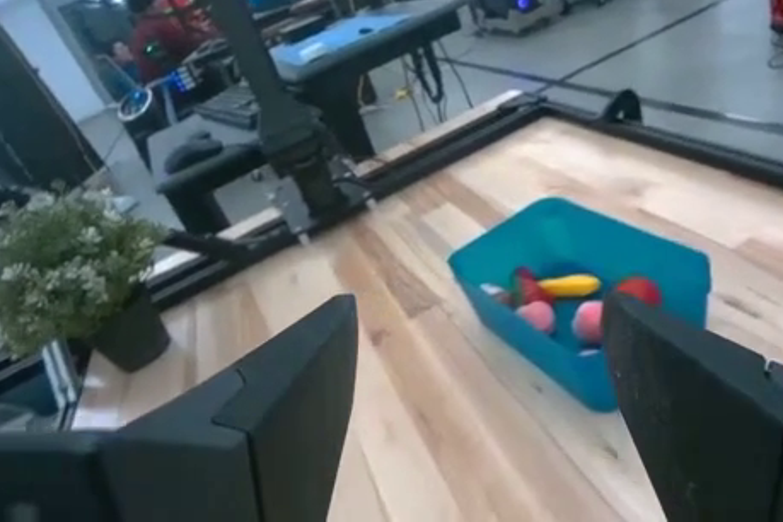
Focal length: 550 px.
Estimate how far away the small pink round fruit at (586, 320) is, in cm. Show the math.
Physical span ≈ 3.3 cm
Endpoints: (586, 301), (586, 343)
Span in pixels = 343 − 301 = 42 px
Depth = focal length × physical span ÷ span in pixels = 550 × 3.3 ÷ 42 = 43.2 cm
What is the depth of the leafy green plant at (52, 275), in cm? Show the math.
Physical span ≈ 17.8 cm
Endpoints: (7, 351), (102, 193)
Span in pixels = √((102 − 7)² + (351 − 193)²) = 184 px
Depth = focal length × physical span ÷ span in pixels = 550 × 17.8 ÷ 184 = 53.2 cm
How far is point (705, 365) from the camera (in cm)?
7.3
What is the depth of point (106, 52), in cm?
421.2
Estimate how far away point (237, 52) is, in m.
0.685
